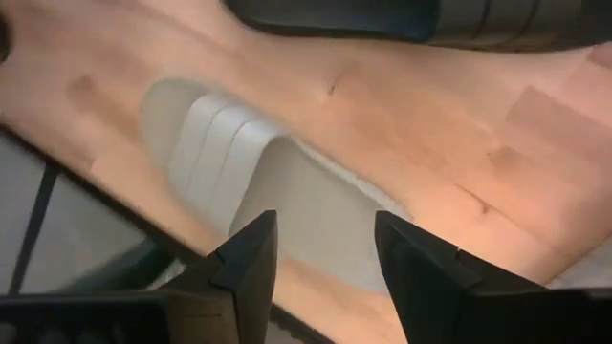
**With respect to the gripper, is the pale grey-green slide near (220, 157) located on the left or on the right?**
left

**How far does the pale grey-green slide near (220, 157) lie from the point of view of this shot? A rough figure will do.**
24 centimetres

